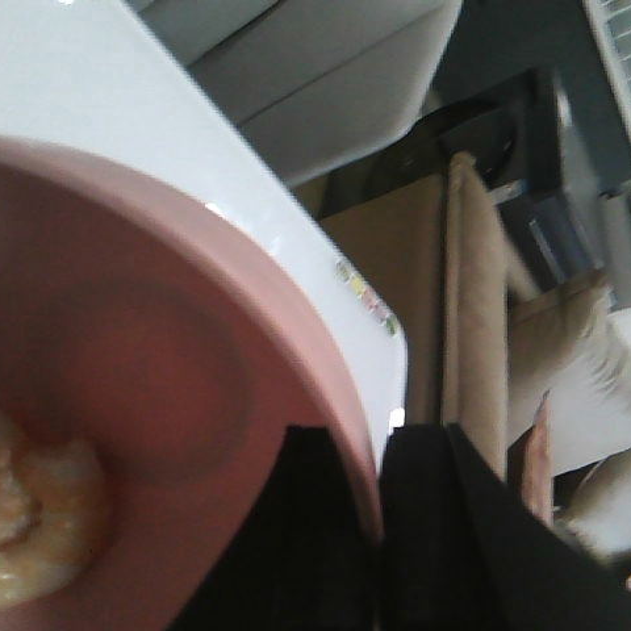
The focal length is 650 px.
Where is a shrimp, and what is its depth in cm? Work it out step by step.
Pixel: (33, 529)
Edge pixels: (27, 438), (27, 600)
Apparent span = 600 − 438 = 162 px
True span ≈ 3.6 cm
Distance = focal length × true span / apparent span = 650 × 3.6 / 162 = 14.4 cm
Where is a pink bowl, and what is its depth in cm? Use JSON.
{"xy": [116, 316], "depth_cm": 14.7}
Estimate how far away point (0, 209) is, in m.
0.122
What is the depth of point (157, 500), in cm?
15.8
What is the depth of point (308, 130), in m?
1.053
